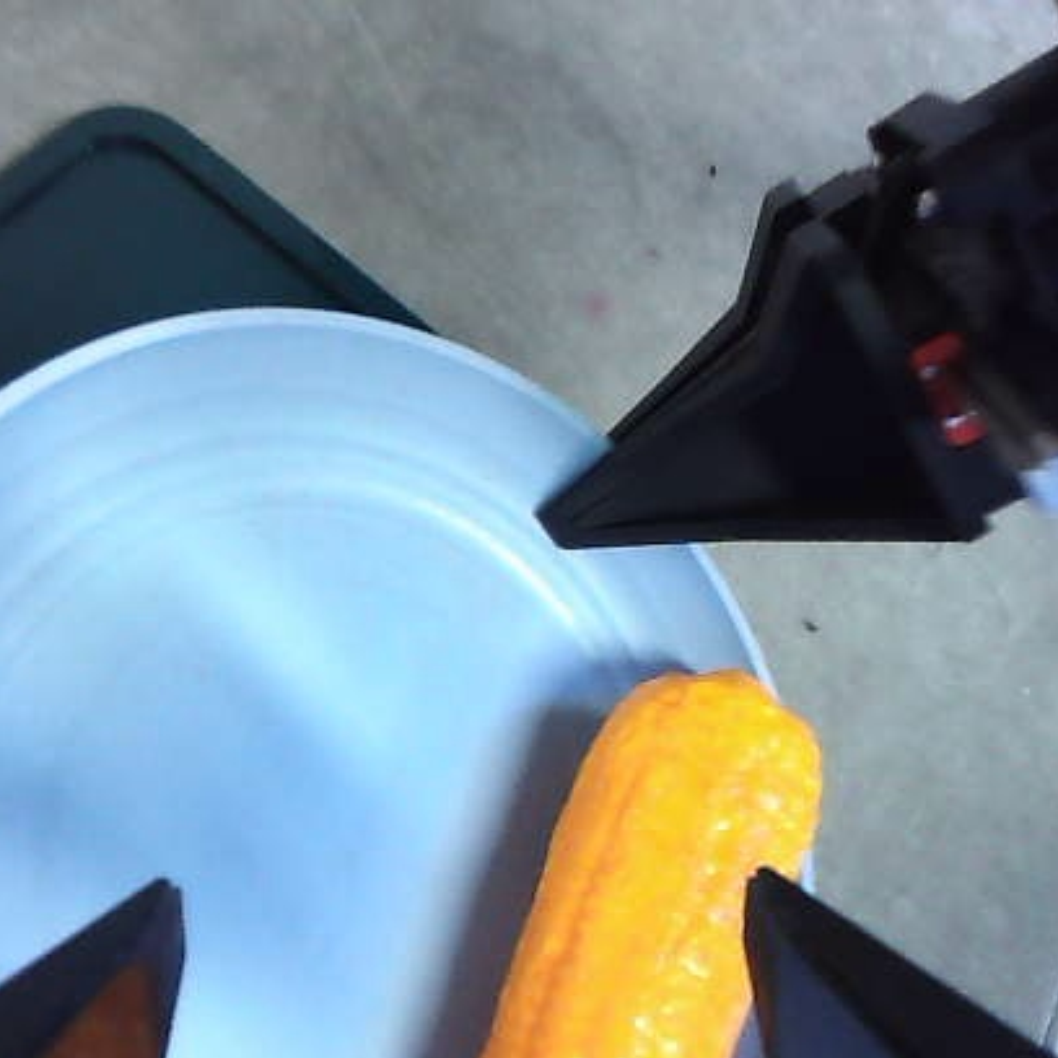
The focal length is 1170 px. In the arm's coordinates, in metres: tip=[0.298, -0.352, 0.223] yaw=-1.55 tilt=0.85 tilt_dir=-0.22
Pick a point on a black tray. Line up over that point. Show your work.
Black tray: at (117, 226)
Spot straight below the gripper: (310, 1052)
Offset right in the image ≈ -0.067 m
Offset up in the image ≈ 0.247 m
Image right, in the arm's axes = (cos(yaw), sin(yaw)) = (cos(-1.55), sin(-1.55)) = (0.021, -1.000)
Image up, in the arm's axes = (-sin(yaw), cos(yaw)) = (1.000, 0.021)
Move = offset right × image right + offset up × image up = -0.067 × (0.021, -1.000) + 0.247 × (1.000, 0.021) = (0.246, 0.072) m
New position = tip + move = (0.298, -0.352) + (0.246, 0.072) = (0.544, -0.280) m
Distance to move = √(0.246² + 0.072²) = 0.256 m
Lined up before the move (within 0.02 m)? 0.256 ≥ 0.02, so no
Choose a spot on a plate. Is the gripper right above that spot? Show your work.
Plate: at (221, 615)
Spot straight below the gripper: (310, 1052)
Offset right in the image ≈ -0.026 m
Offset up in the image ≈ 0.086 m
Image right, in the arm's axes = (cos(yaw), sin(yaw)) = (cos(-1.55), sin(-1.55)) = (0.021, -1.000)
Image up, in the arm's axes = (-sin(yaw), cos(yaw)) = (1.000, 0.021)
Move = offset right × image right + offset up × image up = -0.026 × (0.021, -1.000) + 0.086 × (1.000, 0.021) = (0.085, 0.028) m
New position = tip + move = (0.298, -0.352) + (0.085, 0.028) = (0.383, -0.324) m
Distance to move = √(0.085² + 0.028²) = 0.089 m
Lined up (within 0.02 m)? 0.089 ≥ 0.02, so no
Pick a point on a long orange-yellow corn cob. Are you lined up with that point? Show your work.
Long orange-yellow corn cob: at (623, 999)
Spot straight below the gripper: (310, 1052)
Offset right in the image ≈ 0.056 m
Offset up in the image ≈ 0.008 m
Image right, in the arm's axes = (cos(yaw), sin(yaw)) = (cos(-1.55), sin(-1.55)) = (0.021, -1.000)
Image up, in the arm's axes = (-sin(yaw), cos(yaw)) = (1.000, 0.021)
Move = offset right × image right + offset up × image up = 0.056 × (0.021, -1.000) + 0.008 × (1.000, 0.021) = (0.009, -0.056) m
New position = tip + move = (0.298, -0.352) + (0.009, -0.056) = (0.307, -0.408) m
Distance to move = √(0.009² + (-0.056)²) = 0.057 m
Lined up (within 0.02 m)? 0.057 ≥ 0.02, so no
